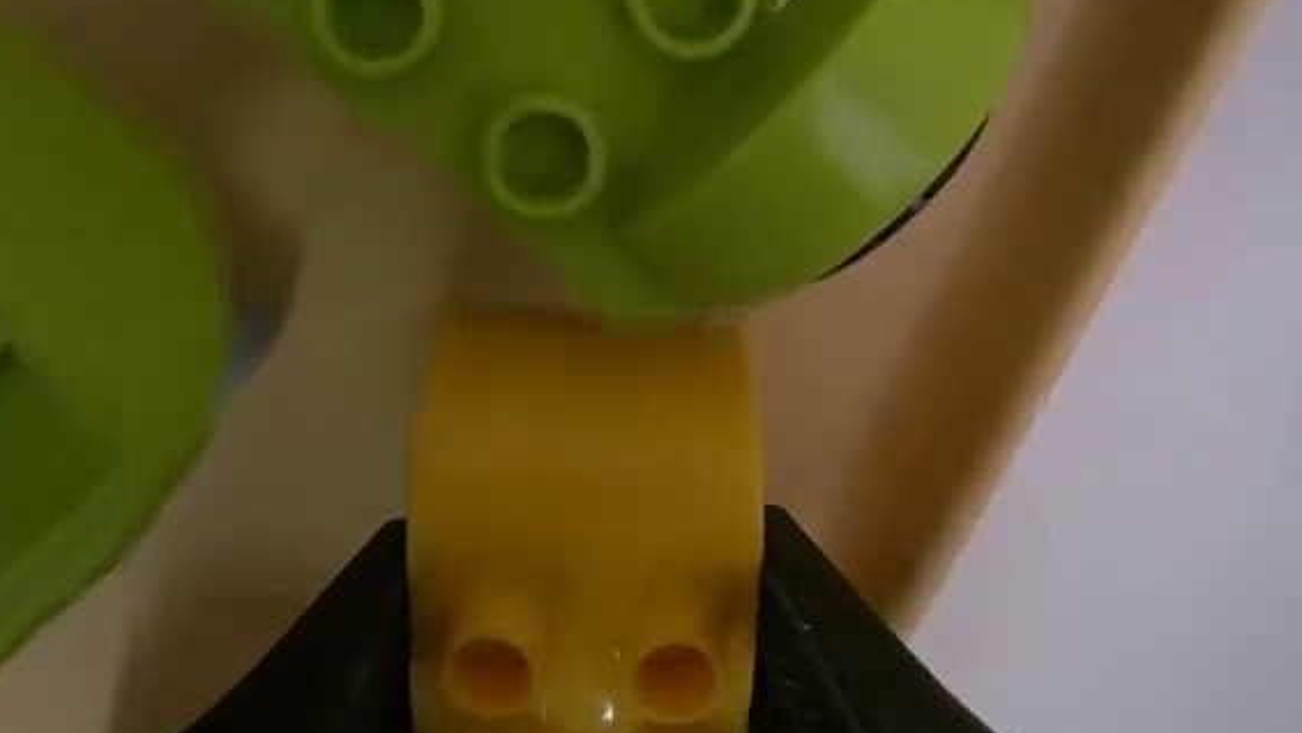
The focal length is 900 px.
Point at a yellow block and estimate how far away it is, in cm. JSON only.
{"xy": [586, 422], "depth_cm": 8.0}
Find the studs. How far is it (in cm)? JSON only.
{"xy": [678, 681], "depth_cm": 7.8}
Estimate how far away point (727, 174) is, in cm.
6.4
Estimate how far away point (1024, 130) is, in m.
0.091
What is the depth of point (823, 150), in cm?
6.2
